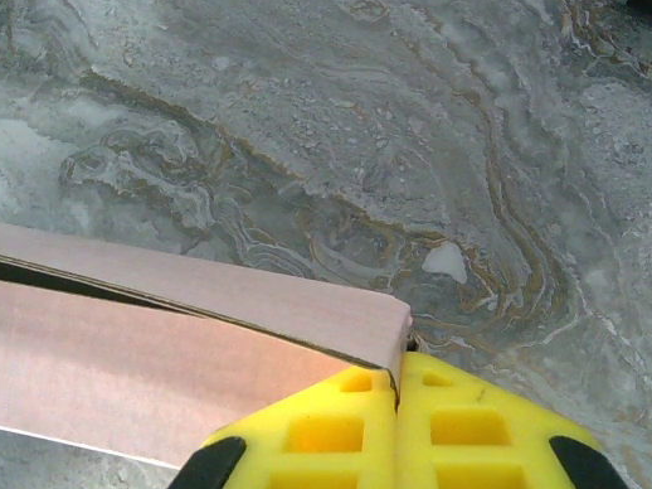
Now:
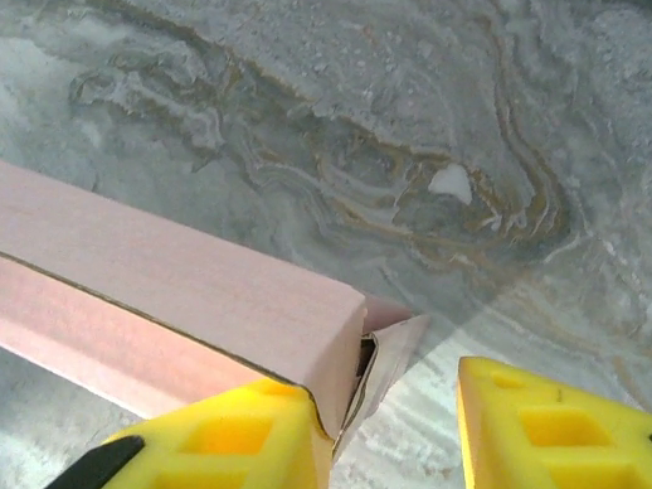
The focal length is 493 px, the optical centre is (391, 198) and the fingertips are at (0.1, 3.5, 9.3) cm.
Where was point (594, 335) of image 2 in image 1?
[600, 422]
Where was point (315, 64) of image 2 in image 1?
[306, 142]
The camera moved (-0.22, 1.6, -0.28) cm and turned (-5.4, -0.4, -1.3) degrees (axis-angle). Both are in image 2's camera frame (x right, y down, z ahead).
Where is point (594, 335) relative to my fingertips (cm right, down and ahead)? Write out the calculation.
Match in image 1: (600, 422)
Lens distortion: small
Without the rotation = (600, 422) rotated by (5.4, 0.4, 1.3) degrees = (592, 373)
Parallax in y = 373 - 335 = 38 px
Pixels from centre = 373 - 198 = 175 px
Depth = (focal length × move down - pixels from centre × move ahead) / parallax = (493 × 1.6 - 175 × (-0.28)) / 38 = (788.8 - (-49)) / 38 = 837.8 / 38 = 22.0 cm
Right of the camera = (x - centre x) × depth / focal length = (594 - 391) × 22.0 / 493 = 9.1 cm
Down from the camera = (y - centre y) × depth / focal length = (335 - 198) × 22.0 / 493 = 6.1 cm
From the fingertips = (right, down, depth) - fingertips = (9.1, 6.1, 22.0) - (0.1, 3.5, 9.3) = (9.0, 2.6, 12.7) cm
Is that point where the fingertips would close? no
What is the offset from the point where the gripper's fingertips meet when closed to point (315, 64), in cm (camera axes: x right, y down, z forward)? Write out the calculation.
Match in image 1: (306, 142)
Lens distortion: small
Without the rotation = (306, 142) rotated by (5.4, 0.4, 1.3) degrees = (310, 92)
Parallax in y = 92 - 64 = 28 px
Pixels from centre = 92 - 198 = -106 px
Depth = (focal length × move down - pixels from centre × move ahead) / parallax = (493 × 1.6 - (-106) × (-0.28)) / 28 = (788.8 - 29.68) / 28 = 759.12 / 28 = 27.1 cm
Right of the camera = (x - centre x) × depth / focal length = (315 - 391) × 27.1 / 493 = -4.2 cm
Down from the camera = (y - centre y) × depth / focal length = (64 - 198) × 27.1 / 493 = -7.4 cm
From the fingertips = (right, down, depth) - fingertips = (-4.2, -7.4, 27.1) - (0.1, 3.5, 9.3) = (-4.3, -10.9, 17.8) cm
Is that point where the fingertips would close? no
